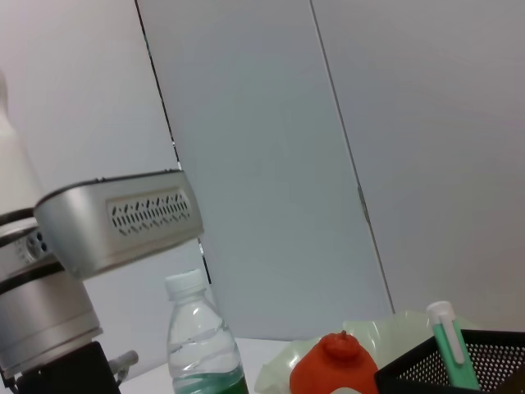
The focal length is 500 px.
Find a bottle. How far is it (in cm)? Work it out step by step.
Pixel: (201, 344)
Opposite edges: (167, 342), (230, 329)
Apparent size = √((230 - 167)² + (342 - 329)²) = 64 px
Physical size ≈ 5.4 cm
Depth = focal length · physical size / apparent size = 500 · 5.4 / 64 = 42.2 cm
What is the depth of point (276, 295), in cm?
81.5
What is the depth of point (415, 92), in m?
0.561
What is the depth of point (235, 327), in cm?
92.0
